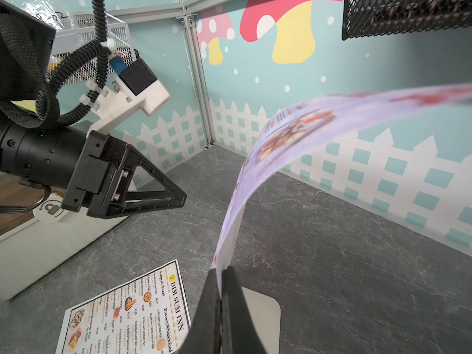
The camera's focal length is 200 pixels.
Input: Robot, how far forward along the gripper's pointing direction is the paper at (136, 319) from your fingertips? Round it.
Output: 13cm in the pointing direction.
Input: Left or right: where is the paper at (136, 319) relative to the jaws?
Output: Should be left.
